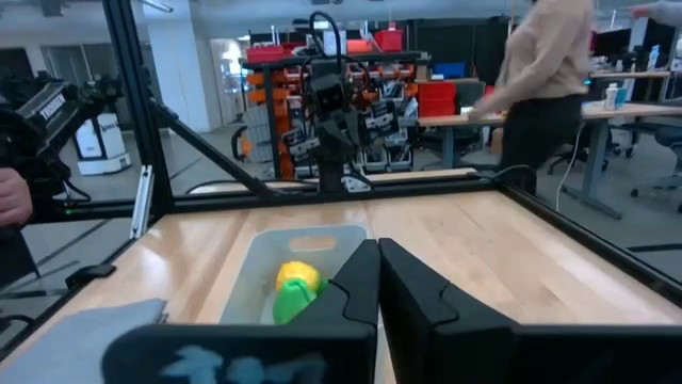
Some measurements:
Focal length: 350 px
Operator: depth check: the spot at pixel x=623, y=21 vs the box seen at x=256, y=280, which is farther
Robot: the spot at pixel x=623, y=21
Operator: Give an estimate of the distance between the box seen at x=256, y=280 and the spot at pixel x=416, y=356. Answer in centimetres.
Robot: ~35.2 centimetres
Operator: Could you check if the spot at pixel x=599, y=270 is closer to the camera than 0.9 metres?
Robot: yep
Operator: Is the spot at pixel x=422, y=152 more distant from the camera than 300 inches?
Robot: nope
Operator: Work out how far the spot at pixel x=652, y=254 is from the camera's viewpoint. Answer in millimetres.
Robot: ~1901 millimetres
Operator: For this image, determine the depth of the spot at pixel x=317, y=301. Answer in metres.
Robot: ~0.065 metres
